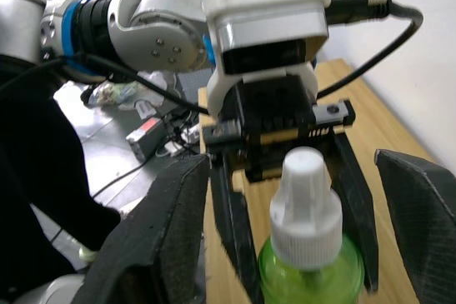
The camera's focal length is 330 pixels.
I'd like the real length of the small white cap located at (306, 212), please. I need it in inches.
Approximately 1.7 inches.

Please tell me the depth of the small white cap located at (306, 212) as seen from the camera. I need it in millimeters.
105 millimeters, roughly.

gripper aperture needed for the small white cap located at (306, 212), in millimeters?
Approximately 24 millimeters.

